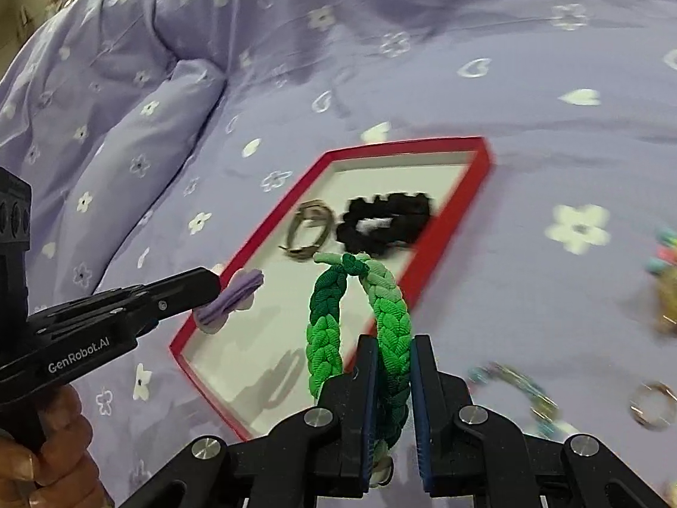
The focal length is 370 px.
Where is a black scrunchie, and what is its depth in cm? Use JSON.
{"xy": [410, 211], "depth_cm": 28.1}
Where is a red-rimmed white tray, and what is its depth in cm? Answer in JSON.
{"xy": [248, 369], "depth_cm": 27.5}
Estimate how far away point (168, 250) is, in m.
0.484
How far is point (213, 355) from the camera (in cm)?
30.5
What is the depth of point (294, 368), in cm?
25.4
